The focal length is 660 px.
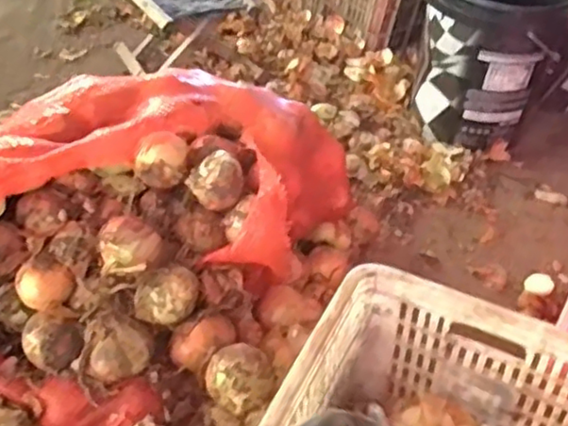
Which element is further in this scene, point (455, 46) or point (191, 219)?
point (455, 46)

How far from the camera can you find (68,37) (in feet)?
5.55

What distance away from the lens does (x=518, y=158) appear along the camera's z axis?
1448 millimetres

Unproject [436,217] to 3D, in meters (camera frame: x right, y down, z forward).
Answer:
(0.306, 0.008, 1.318)

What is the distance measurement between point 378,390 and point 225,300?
0.25 meters

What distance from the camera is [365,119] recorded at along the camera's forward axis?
1538mm

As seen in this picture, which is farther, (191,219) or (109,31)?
(109,31)

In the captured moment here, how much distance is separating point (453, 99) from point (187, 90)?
59.1cm

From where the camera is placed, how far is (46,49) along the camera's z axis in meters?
1.64

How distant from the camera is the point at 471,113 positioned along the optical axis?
54.34 inches

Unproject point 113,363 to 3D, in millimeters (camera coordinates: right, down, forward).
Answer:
(-209, 184, 832)

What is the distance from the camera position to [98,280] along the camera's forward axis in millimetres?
880

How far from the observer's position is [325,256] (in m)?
1.13

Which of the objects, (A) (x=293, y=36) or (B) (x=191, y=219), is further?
(A) (x=293, y=36)

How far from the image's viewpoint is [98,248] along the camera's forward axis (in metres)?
0.89

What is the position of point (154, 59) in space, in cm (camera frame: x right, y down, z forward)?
(-32.1, -38.0, 161.9)

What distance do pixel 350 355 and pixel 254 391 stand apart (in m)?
0.14

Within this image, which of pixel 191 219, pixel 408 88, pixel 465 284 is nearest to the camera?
pixel 191 219

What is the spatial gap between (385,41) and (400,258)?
0.66 meters

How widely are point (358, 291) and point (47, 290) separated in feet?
1.29

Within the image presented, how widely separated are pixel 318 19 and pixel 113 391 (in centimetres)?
116.5

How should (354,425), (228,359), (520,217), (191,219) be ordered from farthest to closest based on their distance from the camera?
(520,217) > (191,219) > (228,359) > (354,425)

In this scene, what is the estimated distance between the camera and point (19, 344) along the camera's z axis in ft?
2.81
